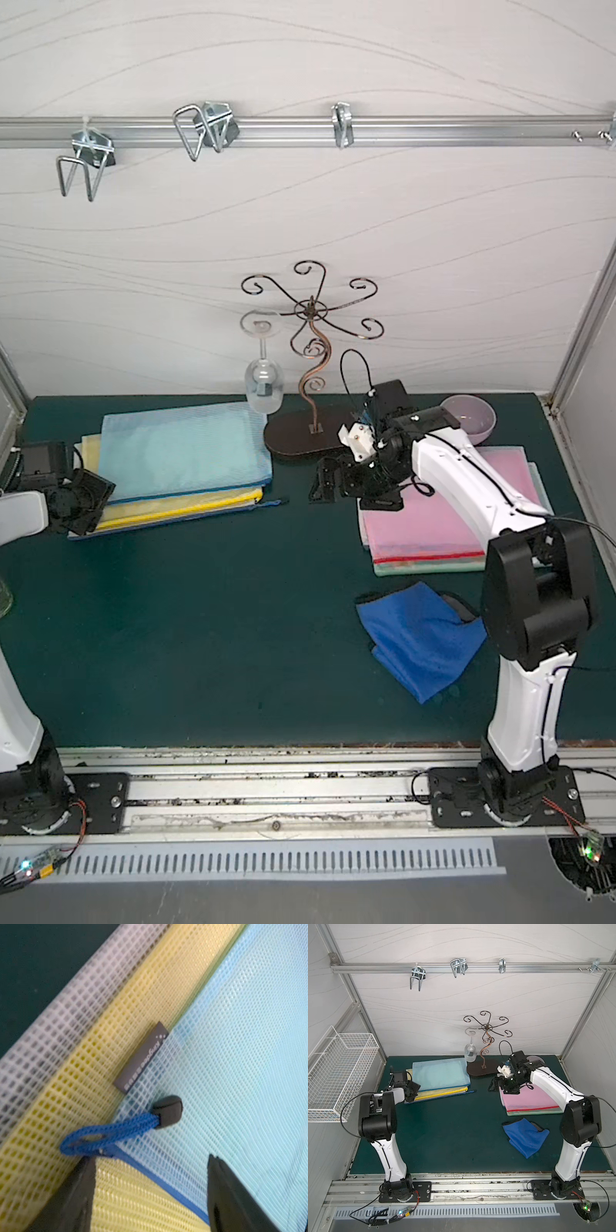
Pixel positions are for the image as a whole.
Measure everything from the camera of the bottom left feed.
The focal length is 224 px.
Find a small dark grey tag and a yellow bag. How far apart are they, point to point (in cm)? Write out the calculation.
Small dark grey tag: pixel (143, 1058), depth ≈ 9.8 cm
Yellow bag: pixel (112, 1017), depth ≈ 8.9 cm
Gap in the image plane ≈ 2.0 cm
Depth gap = 9.8 - 8.9 = 0.9 cm
Distance = √(gap in the image plane² + depth gap²) = √(2.0² + 0.9²) = 2.2 cm
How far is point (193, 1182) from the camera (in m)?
0.135
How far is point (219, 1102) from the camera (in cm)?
13.9
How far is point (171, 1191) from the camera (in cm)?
12.5
